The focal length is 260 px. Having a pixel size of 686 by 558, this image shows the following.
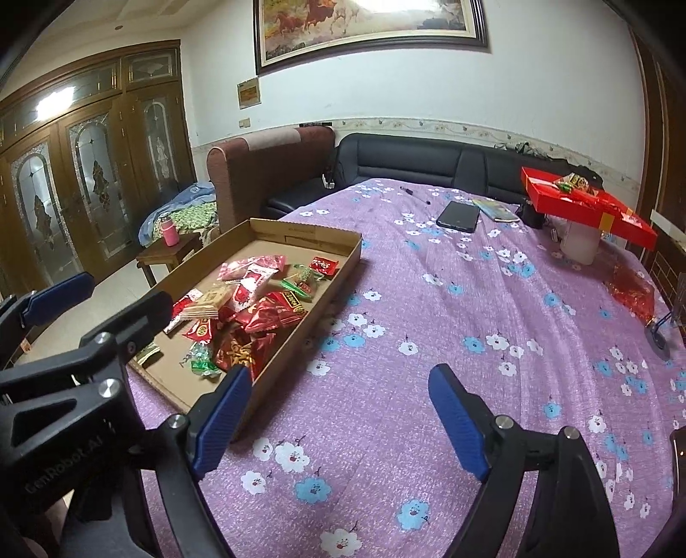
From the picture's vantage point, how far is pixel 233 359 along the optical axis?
21.2cm

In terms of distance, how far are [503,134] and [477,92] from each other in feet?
1.040

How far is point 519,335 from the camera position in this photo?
0.787 feet

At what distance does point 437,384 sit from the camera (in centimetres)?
10.1

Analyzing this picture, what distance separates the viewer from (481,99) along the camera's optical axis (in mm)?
1110

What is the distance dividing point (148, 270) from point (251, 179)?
804 mm

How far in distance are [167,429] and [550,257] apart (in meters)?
0.544

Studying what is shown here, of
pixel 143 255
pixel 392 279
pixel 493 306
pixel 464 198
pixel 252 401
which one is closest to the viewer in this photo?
pixel 252 401

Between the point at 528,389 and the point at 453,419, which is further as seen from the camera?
the point at 528,389

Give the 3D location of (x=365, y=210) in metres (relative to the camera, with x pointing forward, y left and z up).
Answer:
(0.540, -0.057, 0.182)

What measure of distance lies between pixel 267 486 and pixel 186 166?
11.561 feet

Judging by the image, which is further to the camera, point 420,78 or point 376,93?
point 376,93

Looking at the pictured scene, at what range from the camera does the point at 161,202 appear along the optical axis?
8.156 feet

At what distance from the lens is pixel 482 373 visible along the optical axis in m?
0.212

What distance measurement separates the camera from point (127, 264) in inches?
88.61

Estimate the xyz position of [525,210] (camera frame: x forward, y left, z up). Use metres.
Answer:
(0.479, -0.434, 0.198)

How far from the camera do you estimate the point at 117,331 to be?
0.238 feet

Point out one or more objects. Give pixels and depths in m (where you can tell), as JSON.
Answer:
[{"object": "red foil bag", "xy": [634, 297]}, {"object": "black phone", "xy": [458, 217], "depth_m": 0.490}, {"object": "red box", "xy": [587, 211]}, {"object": "booklet", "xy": [495, 210], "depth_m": 0.527}]
